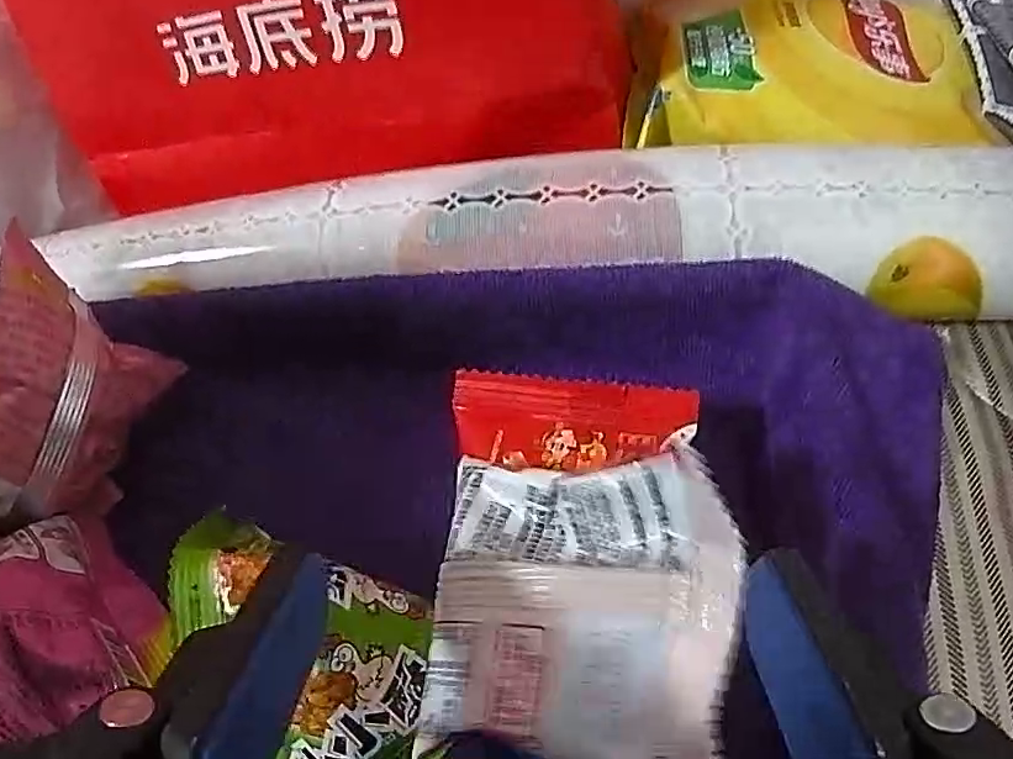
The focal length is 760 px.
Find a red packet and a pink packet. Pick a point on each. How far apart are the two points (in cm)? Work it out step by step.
Red packet: pixel (571, 426), depth ≈ 16.7 cm
Pink packet: pixel (53, 401), depth ≈ 17.8 cm
Gap in the image plane ≈ 14.1 cm
Depth gap = 17.8 - 16.7 = 1.1 cm
Total distance = sqrt(gap in the image plane^2 + depth gap^2) = sqrt(14.1^2 + 1.1^2) = 14.1 cm
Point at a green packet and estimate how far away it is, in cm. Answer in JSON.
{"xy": [349, 697], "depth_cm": 13.8}
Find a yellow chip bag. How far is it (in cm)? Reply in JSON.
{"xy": [806, 68], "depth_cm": 25.1}
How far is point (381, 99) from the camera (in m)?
0.242
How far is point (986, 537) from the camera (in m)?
0.179
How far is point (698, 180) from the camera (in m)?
0.217
